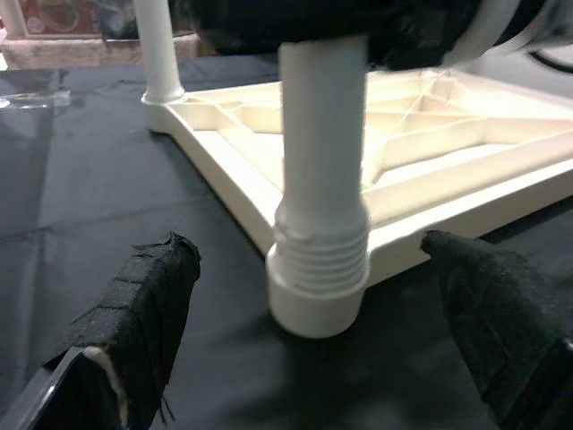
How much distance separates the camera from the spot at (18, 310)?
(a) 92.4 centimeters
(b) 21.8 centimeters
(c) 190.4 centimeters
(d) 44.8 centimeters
b
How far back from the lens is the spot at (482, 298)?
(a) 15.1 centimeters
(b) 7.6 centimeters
b
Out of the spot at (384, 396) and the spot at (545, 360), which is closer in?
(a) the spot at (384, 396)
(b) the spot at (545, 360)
b
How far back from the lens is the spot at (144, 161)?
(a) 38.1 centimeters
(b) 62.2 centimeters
a
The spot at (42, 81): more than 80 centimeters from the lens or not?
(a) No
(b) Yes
a
